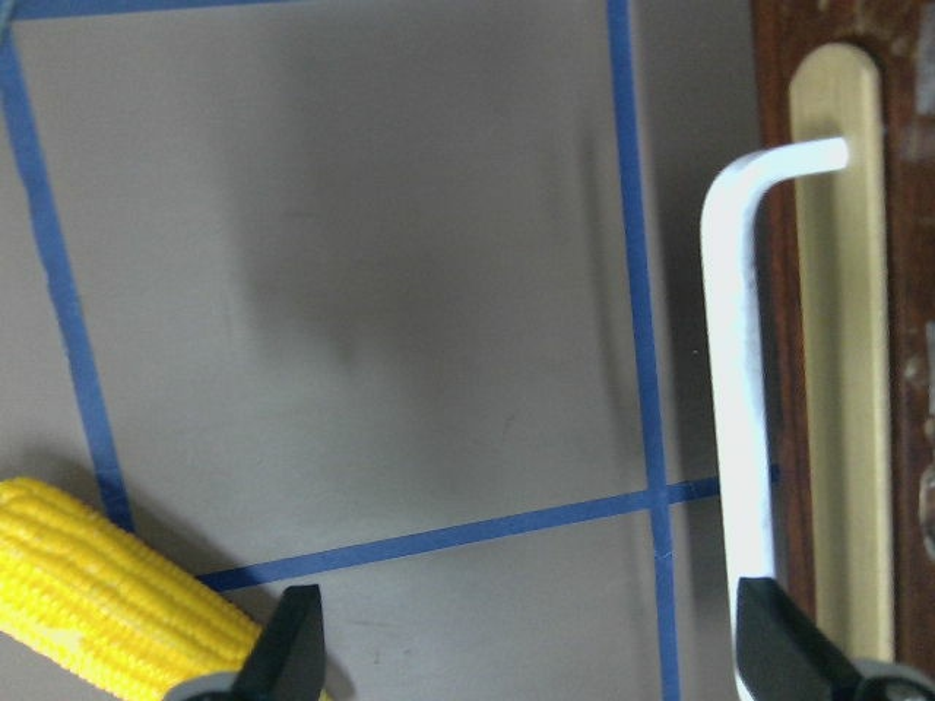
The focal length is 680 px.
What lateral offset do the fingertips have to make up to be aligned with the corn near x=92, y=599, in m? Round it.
Should be 0.15 m left.
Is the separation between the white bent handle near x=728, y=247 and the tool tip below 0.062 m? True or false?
False.
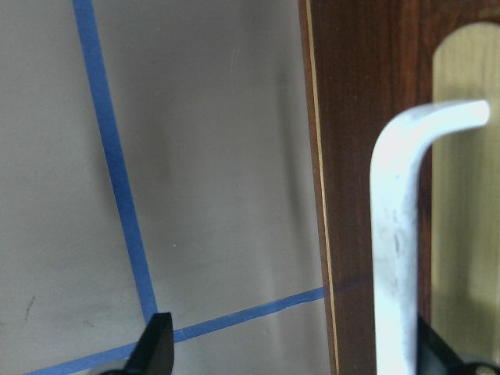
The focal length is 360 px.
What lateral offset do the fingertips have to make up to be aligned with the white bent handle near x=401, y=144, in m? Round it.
Should be 0.03 m right.
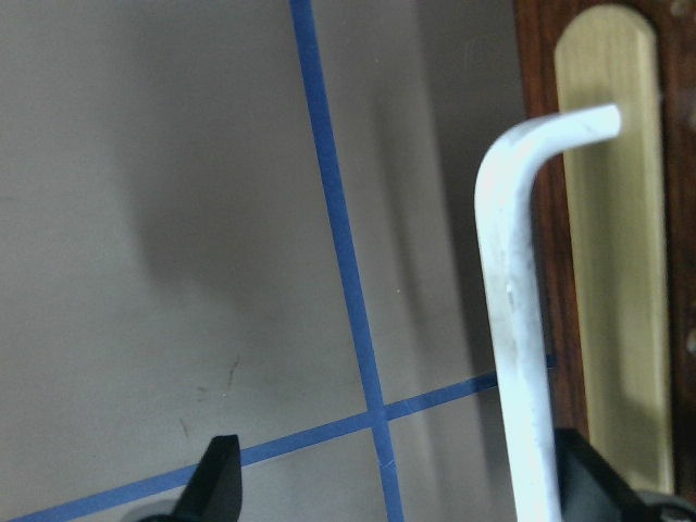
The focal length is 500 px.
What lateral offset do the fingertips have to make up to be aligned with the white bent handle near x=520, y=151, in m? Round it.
Should be 0.03 m right.
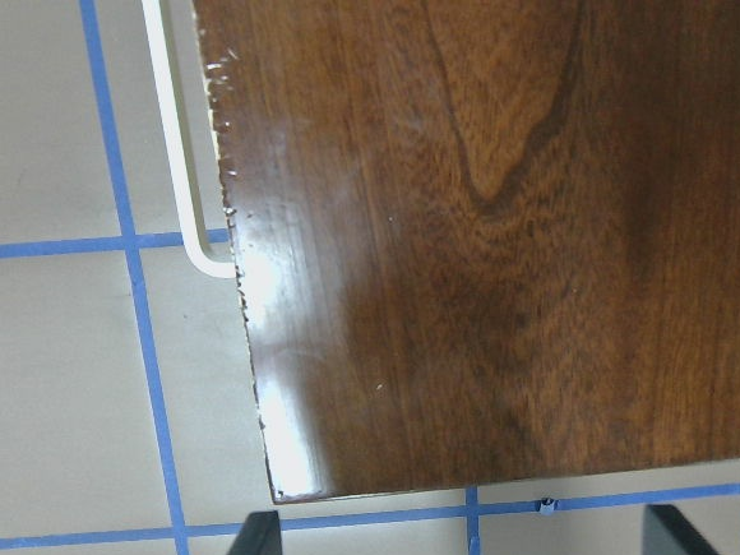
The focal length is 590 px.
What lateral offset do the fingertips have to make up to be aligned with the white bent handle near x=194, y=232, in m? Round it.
Should be 0.12 m left.
